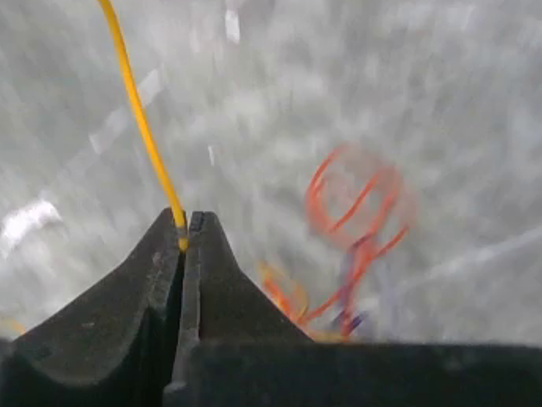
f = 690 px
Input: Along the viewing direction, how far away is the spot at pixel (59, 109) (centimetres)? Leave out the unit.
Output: 32.0
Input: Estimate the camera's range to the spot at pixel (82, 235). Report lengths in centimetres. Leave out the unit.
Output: 32.1
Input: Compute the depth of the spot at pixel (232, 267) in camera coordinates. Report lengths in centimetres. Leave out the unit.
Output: 10.9
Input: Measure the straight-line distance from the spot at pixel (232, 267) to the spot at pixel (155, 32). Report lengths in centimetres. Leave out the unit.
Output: 23.1
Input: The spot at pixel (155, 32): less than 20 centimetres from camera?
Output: no
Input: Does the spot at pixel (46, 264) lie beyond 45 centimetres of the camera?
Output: no
